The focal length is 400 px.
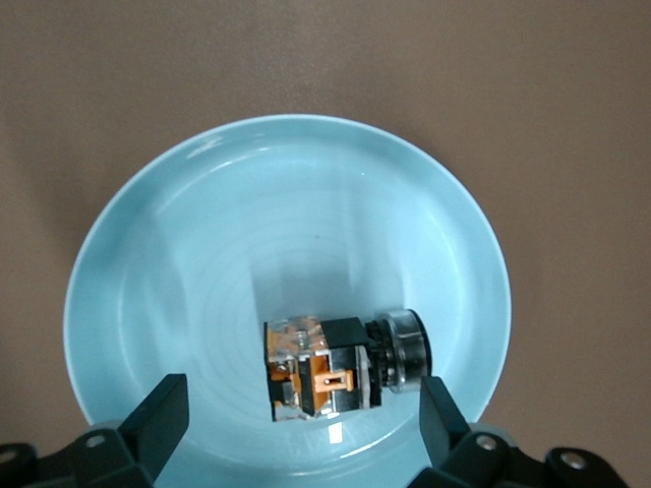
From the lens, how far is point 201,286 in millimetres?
170

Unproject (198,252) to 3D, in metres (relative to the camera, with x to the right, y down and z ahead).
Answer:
(-0.055, 0.002, 0.166)

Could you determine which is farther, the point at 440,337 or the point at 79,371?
the point at 440,337

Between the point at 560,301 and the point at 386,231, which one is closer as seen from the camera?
the point at 386,231

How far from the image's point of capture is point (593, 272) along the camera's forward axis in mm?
199

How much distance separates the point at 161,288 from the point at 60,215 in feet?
0.160

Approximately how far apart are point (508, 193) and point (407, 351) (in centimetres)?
8.8

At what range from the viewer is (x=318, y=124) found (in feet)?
0.492

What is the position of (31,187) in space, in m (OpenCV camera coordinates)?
(-0.117, -0.024, 0.154)

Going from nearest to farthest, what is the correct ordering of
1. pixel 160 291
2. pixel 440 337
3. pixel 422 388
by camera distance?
pixel 422 388, pixel 160 291, pixel 440 337

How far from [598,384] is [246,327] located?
0.635ft

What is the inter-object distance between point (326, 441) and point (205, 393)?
0.064 metres

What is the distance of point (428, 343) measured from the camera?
0.161m

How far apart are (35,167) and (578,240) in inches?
9.57

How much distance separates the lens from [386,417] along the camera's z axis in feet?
0.641

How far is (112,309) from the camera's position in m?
0.162

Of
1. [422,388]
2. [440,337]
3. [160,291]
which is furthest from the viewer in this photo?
[440,337]

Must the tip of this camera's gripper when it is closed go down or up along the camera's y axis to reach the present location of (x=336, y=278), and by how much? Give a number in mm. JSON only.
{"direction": "up", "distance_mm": 49}

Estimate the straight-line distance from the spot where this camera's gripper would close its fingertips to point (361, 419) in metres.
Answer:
0.046

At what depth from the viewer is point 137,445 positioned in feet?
0.370

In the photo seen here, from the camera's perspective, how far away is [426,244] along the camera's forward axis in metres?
0.177

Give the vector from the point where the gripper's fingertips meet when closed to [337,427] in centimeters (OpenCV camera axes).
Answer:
(1.5, 2.7, 3.0)

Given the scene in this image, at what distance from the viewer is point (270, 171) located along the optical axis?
0.525ft

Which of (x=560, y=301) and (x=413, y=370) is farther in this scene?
(x=560, y=301)

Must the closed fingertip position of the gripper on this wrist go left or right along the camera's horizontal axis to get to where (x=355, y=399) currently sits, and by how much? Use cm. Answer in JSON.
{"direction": "right", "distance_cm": 2.1}

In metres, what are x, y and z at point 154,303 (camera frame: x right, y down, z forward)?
(-0.075, 0.024, 0.168)

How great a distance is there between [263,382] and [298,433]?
0.033 metres
